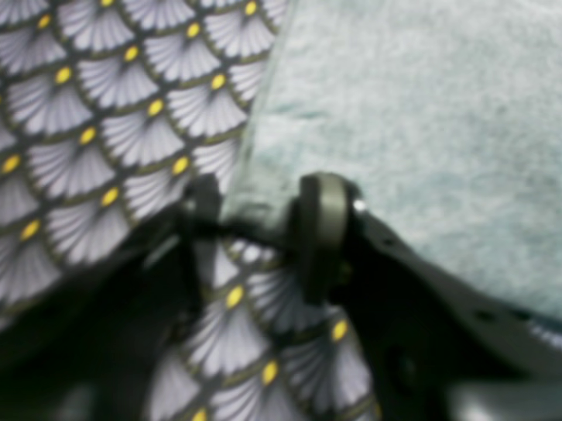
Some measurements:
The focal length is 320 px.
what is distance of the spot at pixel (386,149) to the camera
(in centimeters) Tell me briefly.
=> The depth is 13.1 cm.
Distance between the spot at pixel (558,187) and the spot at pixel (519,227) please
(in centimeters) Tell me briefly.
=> Somewhere around 2.6 cm.
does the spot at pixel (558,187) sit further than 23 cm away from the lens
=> No.
